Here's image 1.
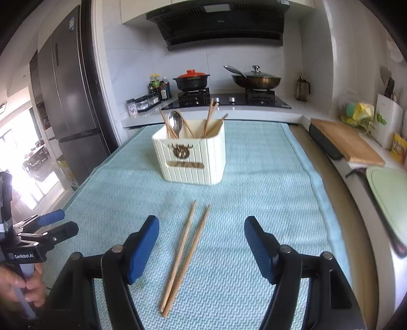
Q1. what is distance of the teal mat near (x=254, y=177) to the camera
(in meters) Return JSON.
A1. {"answer_m": 0.384}

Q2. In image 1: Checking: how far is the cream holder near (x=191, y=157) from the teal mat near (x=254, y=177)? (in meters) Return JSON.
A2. {"answer_m": 0.170}

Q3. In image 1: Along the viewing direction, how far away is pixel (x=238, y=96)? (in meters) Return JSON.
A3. {"answer_m": 0.964}

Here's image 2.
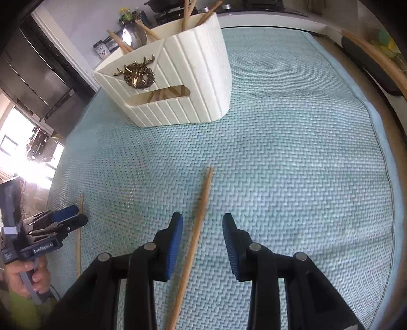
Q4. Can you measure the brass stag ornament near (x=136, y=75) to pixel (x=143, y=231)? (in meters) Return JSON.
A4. {"answer_m": 0.176}

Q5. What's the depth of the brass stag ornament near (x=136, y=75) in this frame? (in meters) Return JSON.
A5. {"answer_m": 0.131}

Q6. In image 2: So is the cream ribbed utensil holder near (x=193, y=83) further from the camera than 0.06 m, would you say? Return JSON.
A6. {"answer": true}

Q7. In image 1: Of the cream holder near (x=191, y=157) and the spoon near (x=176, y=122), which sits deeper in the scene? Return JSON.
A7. {"answer": "spoon"}

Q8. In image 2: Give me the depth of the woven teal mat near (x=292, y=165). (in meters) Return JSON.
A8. {"answer_m": 0.148}

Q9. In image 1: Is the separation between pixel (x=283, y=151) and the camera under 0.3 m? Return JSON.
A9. {"answer": false}

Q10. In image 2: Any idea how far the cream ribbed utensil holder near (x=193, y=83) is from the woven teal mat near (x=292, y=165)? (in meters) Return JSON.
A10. {"answer_m": 0.135}

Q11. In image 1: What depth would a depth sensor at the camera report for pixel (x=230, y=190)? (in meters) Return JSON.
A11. {"answer_m": 0.366}

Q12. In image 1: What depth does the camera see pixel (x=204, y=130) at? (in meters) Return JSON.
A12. {"answer_m": 0.400}

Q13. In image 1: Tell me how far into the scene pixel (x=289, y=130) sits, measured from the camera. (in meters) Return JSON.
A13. {"answer_m": 0.591}

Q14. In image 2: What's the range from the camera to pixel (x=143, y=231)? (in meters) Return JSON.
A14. {"answer_m": 0.167}

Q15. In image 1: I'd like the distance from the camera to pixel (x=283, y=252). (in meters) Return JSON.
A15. {"answer_m": 0.067}

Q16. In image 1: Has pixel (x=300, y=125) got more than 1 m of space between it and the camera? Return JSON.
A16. {"answer": false}

